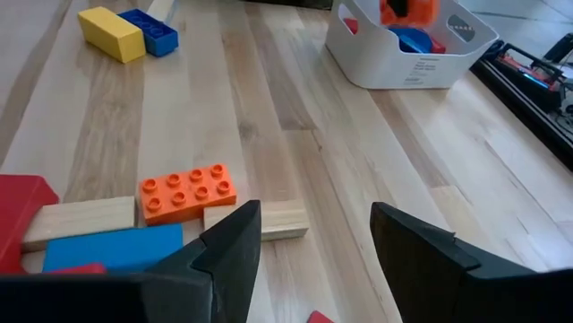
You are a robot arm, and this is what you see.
Operator: For a two-finger grasp, how wide is the orange flat block at pixel x=187, y=190?
Robot: Around 3.5 centimeters
Operator: Which is the more faraway one, the orange flat block at pixel x=187, y=190 or the yellow block at pixel x=110, y=33?
Robot: The yellow block
Operator: Which is more close to camera, the blue block at pixel x=113, y=248 or the tan bar?
Robot: The blue block
